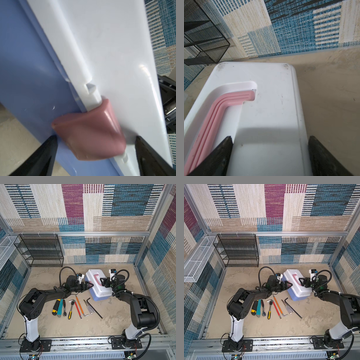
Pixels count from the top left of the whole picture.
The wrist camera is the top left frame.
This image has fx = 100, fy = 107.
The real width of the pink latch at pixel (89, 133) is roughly 0.048 meters.
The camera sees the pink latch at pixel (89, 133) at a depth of 0.078 meters.
